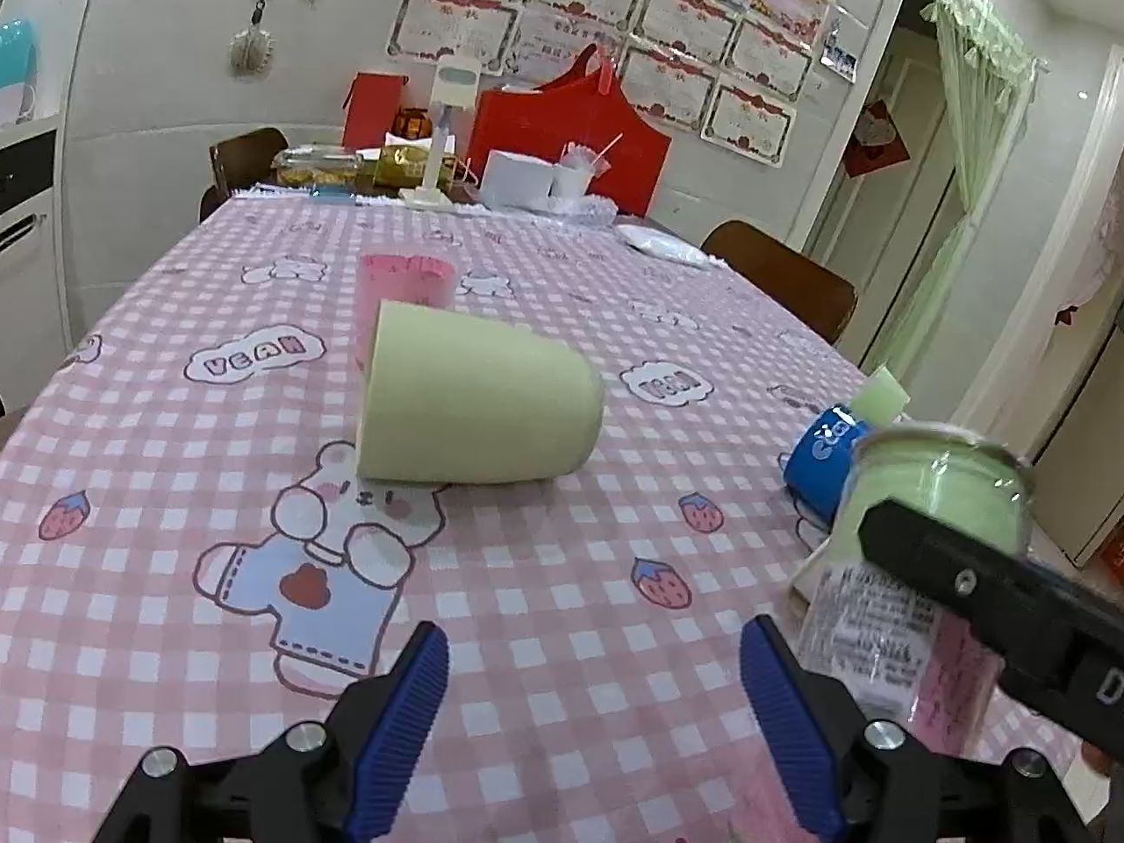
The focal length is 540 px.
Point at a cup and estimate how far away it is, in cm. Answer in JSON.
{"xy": [467, 399], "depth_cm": 20.9}
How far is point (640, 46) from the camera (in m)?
0.99
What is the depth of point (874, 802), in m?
0.06
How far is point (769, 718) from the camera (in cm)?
9.4
